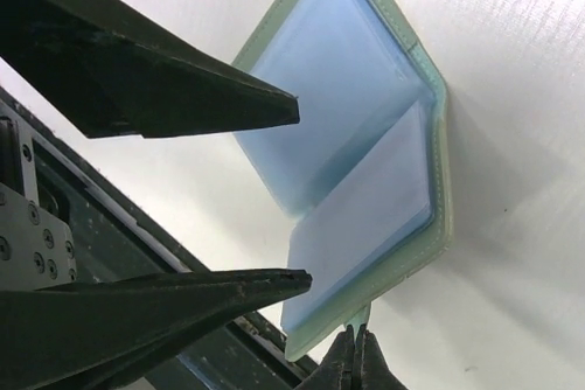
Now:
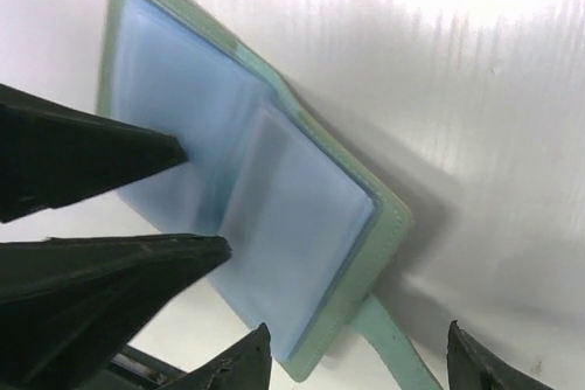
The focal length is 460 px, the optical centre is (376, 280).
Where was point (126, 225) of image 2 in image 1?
[245, 157]
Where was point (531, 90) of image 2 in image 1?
out of view
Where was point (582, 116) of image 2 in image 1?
out of view
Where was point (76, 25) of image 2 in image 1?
out of view
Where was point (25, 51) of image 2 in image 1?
out of view
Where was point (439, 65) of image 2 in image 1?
out of view
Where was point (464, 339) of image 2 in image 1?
on the gripper
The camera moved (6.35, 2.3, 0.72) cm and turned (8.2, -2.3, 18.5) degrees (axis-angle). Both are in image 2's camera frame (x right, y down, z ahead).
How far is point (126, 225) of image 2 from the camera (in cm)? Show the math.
Match in image 1: (245, 157)
Lens distortion: small
Without the rotation = (245, 157) rotated by (-8.2, 2.3, -18.5) degrees = (246, 268)
Shift in x = 246 - 126 = 120 px
Pixels from centre = 246 - 376 = -130 px
Depth = (focal length * move right - pixels from centre * move ahead) / shift = (460 * 6.35 - (-130) * 0.72) / 120 = (2921 - (-93.6)) / 120 = 3014.6 / 120 = 25.1 cm
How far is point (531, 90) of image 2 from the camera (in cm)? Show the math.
Match in image 1: out of view, so can't triangulate
Depth by eye: about 13.8 cm
